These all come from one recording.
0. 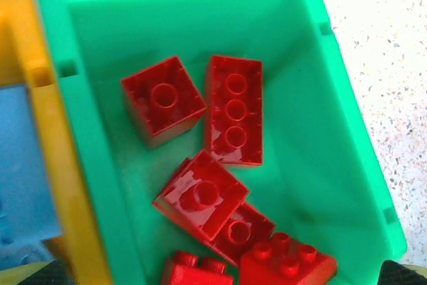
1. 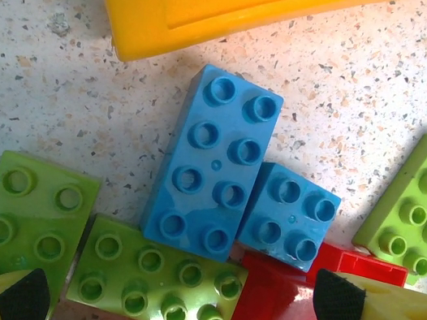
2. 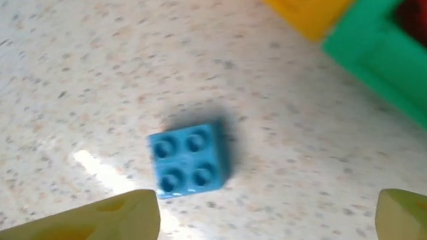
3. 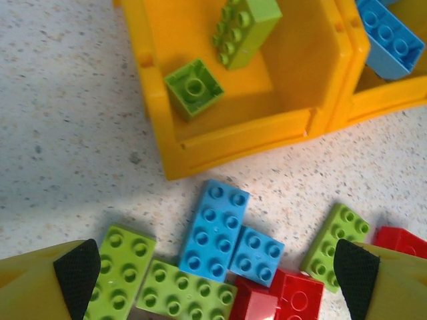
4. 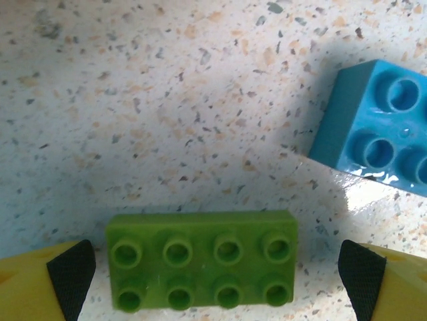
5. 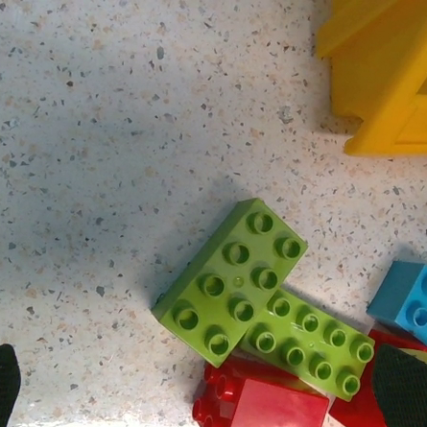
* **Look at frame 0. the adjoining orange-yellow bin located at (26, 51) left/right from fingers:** 7 cm left
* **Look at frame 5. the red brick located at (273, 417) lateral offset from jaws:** 3 cm right
